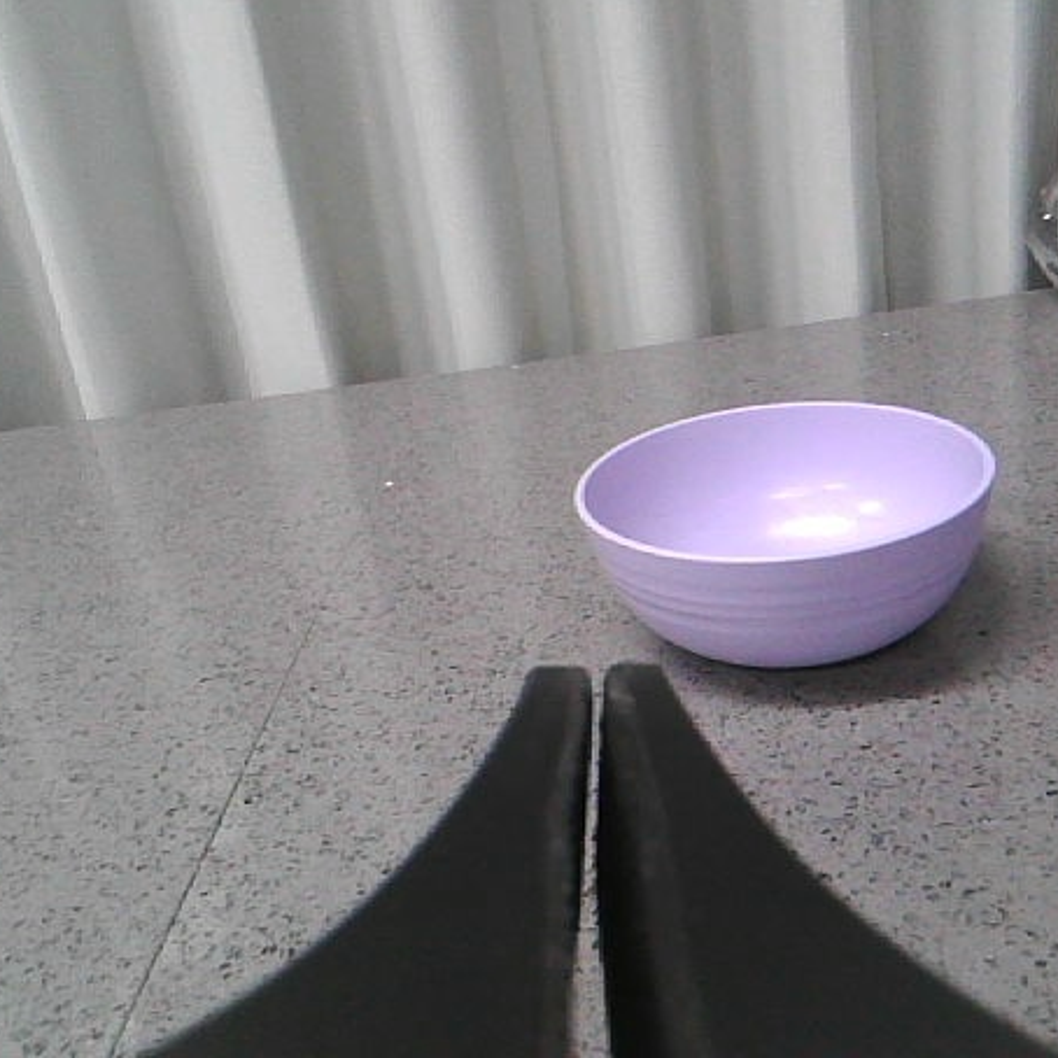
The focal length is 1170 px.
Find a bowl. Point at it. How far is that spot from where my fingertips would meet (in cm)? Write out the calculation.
Where the fingertips would meet: pixel (600, 759), depth ≈ 12.0 cm
Bowl: pixel (777, 534), depth ≈ 43.7 cm
Ahead = object depth − fingertip depth = 43.7 − 12.0 = 31.7 cm
Right of the fingertips ≈ 6.6 cm
Down from the fingertips ≈ -0.5 cm
Total distance = √(ahead² + right² + down²) = √(31.7² + 6.6² + (-0.5)²) = 32.4 cm
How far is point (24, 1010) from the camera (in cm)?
28.3
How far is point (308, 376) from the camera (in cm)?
79.2
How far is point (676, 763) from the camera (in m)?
0.094
